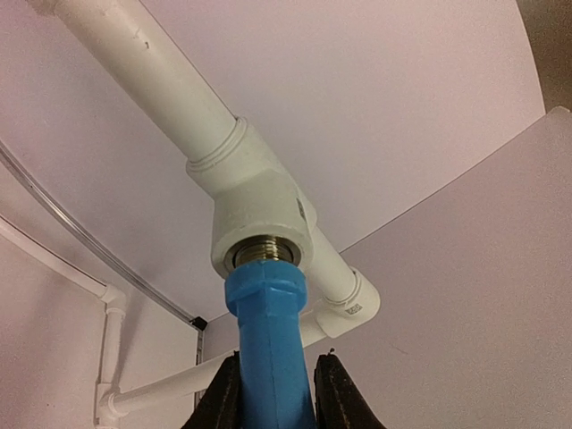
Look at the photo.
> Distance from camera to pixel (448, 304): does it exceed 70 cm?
no
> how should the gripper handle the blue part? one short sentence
Hold it firmly around the body and keep it in line with the fitting so you don't side-load the joint.
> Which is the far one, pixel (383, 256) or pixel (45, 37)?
pixel (383, 256)
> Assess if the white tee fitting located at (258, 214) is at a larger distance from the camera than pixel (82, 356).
no
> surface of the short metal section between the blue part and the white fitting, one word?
Threaded
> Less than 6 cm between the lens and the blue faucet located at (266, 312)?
no
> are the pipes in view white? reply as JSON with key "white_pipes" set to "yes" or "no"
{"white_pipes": "yes"}
